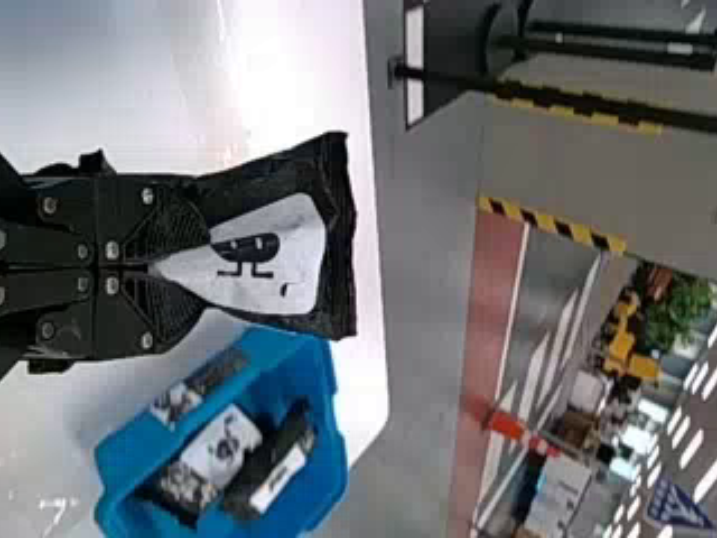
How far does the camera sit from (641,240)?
2.25 m

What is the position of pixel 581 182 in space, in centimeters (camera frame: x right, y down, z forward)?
(106.4, -41.3, 230.3)

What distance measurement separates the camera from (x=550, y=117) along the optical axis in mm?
2249

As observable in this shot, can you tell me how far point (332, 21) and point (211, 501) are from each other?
0.46 meters

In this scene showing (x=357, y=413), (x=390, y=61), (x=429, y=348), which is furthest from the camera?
(x=429, y=348)

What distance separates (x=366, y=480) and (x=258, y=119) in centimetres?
299.9

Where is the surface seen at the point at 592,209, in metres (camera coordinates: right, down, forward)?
(1.130, -0.287, 2.329)

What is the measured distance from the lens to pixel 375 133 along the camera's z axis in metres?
1.80

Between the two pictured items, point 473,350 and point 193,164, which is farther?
point 473,350

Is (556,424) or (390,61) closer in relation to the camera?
(390,61)

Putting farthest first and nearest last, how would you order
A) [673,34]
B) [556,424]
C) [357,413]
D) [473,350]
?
[556,424]
[473,350]
[673,34]
[357,413]

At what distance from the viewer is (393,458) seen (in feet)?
10.74

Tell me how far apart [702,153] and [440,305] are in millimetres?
1501

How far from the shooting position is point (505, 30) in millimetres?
2245

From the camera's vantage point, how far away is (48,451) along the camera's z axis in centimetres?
36.7

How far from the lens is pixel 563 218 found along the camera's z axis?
245.1 centimetres

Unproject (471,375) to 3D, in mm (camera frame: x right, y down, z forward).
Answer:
(922, 869, 3952)

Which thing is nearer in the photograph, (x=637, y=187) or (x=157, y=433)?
(x=157, y=433)

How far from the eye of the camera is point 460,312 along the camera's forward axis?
323.0cm

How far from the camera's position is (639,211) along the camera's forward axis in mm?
2191

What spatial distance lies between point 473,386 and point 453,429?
1.324 feet

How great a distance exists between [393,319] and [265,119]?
2128 millimetres

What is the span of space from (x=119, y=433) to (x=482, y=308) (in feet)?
11.01
